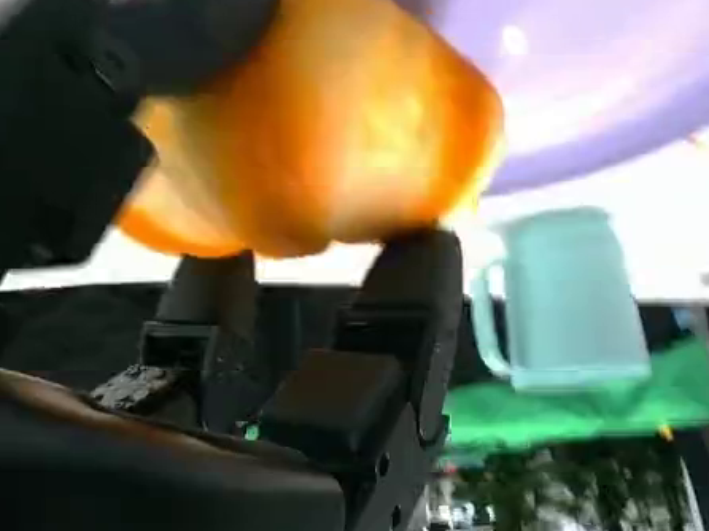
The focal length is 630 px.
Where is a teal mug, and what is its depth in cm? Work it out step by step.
Location: (574, 328)
Opposite edges: (473, 322), (629, 286)
Apparent size = √((629 − 473)² + (322 − 286)²) = 160 px
Physical size ≈ 9.0 cm
Distance = focal length × physical size ÷ apparent size = 630 × 9.0 ÷ 160 = 35.4 cm
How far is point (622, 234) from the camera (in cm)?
39.7
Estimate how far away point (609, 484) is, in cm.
410.9
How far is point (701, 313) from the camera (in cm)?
98.0
